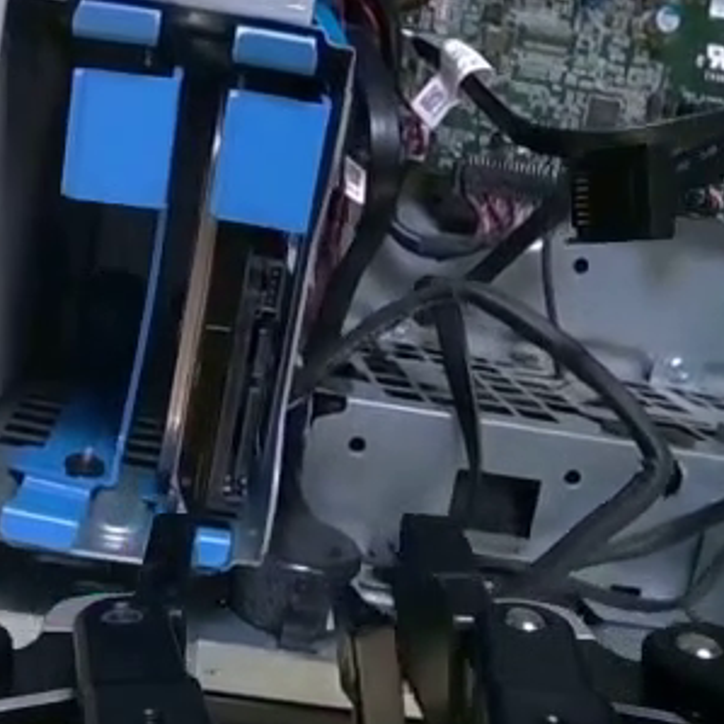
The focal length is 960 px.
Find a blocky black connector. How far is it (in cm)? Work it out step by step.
Pixel: (625, 199)
Endpoints: (573, 197), (679, 191)
Apparent size = √((679 − 573)² + (197 − 191)²) = 106 px
Physical size ≈ 1.5 cm
Depth = focal length × physical size ÷ apparent size = 960 × 1.5 ÷ 106 = 13.6 cm
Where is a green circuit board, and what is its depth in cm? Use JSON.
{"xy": [717, 25], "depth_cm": 32.3}
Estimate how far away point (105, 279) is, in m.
0.342
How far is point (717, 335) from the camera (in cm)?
35.2
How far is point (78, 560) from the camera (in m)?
0.201
